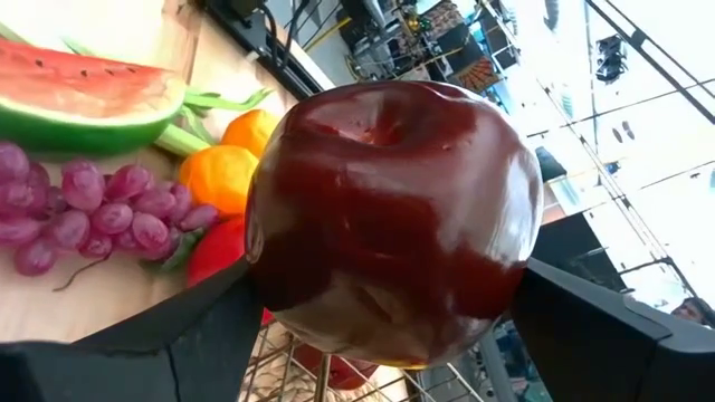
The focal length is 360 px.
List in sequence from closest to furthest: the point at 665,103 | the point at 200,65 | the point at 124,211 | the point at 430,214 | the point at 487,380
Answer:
1. the point at 430,214
2. the point at 124,211
3. the point at 200,65
4. the point at 487,380
5. the point at 665,103

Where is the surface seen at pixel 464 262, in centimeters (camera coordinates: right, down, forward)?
(2.2, 1.2, 7.4)

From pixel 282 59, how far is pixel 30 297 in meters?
0.475

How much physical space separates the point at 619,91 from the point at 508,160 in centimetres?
451.4

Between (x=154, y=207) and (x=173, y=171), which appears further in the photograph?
(x=173, y=171)

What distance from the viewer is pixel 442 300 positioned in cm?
7.6

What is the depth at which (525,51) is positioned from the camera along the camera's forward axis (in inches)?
162.30

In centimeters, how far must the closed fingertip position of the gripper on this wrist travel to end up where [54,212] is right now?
18.0

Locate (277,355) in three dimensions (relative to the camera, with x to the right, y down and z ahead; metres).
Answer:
(-0.066, 0.130, 0.310)

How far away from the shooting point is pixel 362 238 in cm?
7.2

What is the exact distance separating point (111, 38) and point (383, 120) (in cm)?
32.8

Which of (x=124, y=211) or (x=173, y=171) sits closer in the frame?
(x=124, y=211)

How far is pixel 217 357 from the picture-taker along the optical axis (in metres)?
0.074

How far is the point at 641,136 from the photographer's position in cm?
346.6

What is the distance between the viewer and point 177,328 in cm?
6.2

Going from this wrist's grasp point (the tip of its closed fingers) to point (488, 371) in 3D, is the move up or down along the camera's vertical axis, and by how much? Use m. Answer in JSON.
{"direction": "down", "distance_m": 1.088}

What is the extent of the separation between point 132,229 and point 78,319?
0.056 m

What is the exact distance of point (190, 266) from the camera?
0.794 feet

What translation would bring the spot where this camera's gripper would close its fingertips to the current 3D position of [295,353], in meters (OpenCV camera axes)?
(-0.061, 0.109, 0.198)

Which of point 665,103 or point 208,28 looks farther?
point 665,103

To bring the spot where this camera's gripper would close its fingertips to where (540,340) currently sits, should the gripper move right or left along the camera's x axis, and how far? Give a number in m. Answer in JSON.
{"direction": "right", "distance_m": 0.035}

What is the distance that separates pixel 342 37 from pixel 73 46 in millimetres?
4714

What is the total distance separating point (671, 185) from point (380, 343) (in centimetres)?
426.1

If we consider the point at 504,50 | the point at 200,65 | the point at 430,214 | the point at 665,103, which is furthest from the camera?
the point at 504,50

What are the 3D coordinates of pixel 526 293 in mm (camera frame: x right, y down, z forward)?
(44, 23, 93)

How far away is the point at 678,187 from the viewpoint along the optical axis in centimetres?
321.6

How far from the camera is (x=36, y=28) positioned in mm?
222
